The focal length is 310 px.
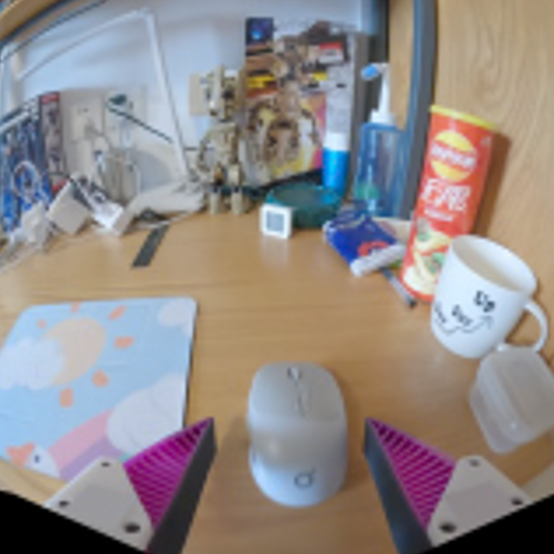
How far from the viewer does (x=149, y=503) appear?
0.07 metres

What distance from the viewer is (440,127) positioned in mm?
226

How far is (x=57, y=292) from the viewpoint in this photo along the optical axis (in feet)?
1.09

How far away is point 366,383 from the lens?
0.23 metres

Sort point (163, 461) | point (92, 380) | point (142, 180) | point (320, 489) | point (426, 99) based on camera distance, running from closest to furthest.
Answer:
point (163, 461)
point (320, 489)
point (92, 380)
point (426, 99)
point (142, 180)

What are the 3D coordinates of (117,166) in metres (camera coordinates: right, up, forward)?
(-0.298, 0.213, 0.494)

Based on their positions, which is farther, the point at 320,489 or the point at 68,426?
the point at 68,426

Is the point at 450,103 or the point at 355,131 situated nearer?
the point at 450,103

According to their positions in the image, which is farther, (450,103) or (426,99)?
(426,99)

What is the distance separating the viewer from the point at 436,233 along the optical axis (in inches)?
10.70

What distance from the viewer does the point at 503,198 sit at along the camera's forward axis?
251mm

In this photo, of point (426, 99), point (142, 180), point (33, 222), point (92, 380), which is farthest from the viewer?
point (142, 180)

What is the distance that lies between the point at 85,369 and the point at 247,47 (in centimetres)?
51.5

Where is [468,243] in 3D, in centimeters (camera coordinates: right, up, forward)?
(18.8, 3.7, 26.0)

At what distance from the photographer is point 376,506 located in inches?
5.74

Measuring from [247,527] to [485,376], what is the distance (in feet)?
0.65

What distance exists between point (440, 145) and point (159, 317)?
0.32 meters

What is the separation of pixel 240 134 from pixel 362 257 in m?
0.29

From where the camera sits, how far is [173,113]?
18.46 inches

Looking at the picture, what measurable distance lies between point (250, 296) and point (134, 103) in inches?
18.80

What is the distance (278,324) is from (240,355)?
0.171 ft

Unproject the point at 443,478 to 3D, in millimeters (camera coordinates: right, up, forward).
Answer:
(58, -68, 77)

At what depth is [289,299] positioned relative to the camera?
1.051 feet
